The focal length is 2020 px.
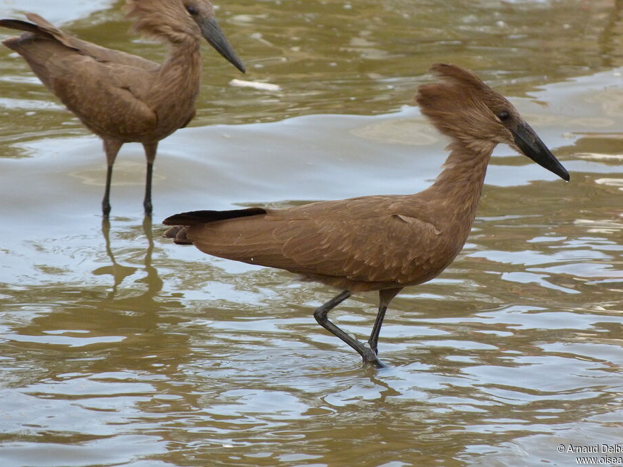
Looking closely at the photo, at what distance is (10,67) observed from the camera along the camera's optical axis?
24313 millimetres

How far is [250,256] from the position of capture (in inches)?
457

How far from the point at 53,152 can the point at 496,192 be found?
166 inches

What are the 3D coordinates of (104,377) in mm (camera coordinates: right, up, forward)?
(-1115, -779, 10886)

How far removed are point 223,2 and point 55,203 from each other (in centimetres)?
1225

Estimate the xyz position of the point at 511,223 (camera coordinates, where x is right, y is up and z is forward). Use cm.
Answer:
(171, 8, 1719)

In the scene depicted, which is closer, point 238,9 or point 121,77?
point 121,77

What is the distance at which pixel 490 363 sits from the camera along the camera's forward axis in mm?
11755

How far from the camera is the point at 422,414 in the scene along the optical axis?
1053 cm

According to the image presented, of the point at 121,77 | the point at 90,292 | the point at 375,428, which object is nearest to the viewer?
the point at 375,428

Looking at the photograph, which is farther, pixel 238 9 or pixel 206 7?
pixel 238 9

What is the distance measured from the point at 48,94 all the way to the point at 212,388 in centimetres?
1261

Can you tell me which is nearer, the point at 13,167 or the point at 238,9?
the point at 13,167

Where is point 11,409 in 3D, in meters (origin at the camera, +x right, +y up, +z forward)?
(-1.48, -0.87, 9.98)

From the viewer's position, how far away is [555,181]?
19448mm

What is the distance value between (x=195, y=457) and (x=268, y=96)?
1485 centimetres

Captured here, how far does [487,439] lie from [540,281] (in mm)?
4826

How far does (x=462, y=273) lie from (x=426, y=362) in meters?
3.15

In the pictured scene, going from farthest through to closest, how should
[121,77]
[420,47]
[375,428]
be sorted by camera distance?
[420,47], [121,77], [375,428]

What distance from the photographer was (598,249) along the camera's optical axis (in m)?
15.8

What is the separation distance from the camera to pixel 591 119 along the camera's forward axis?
2276cm

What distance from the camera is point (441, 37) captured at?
93.7 ft

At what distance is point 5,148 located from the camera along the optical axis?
63.7 ft
